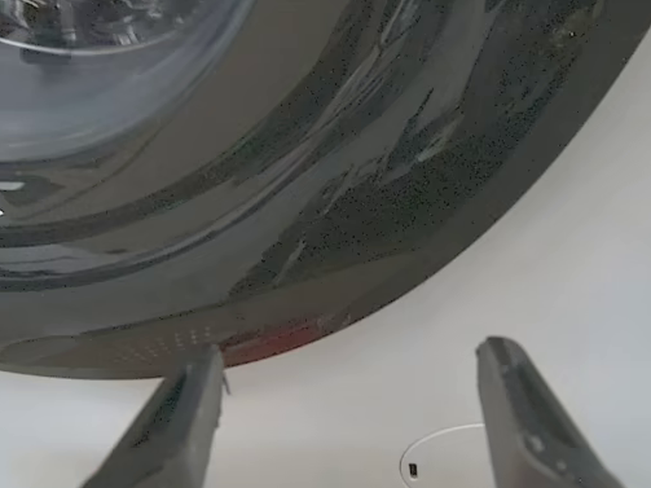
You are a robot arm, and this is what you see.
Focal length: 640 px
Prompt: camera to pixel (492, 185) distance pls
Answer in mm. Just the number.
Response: 228

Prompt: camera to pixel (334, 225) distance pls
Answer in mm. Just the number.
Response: 240

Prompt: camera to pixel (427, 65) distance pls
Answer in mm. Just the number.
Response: 203

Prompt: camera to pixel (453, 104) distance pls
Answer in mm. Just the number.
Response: 210

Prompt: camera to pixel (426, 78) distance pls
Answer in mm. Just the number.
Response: 206

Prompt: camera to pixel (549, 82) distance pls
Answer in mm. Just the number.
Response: 201

